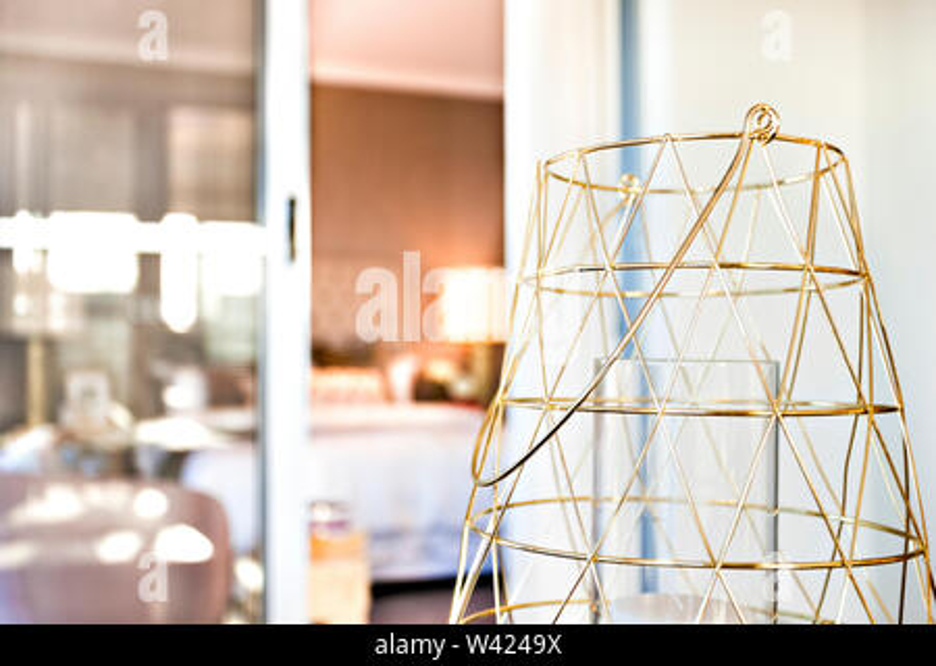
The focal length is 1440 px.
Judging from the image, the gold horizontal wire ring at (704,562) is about 0.250 metres long.
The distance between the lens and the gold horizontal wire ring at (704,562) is 0.791 metres.
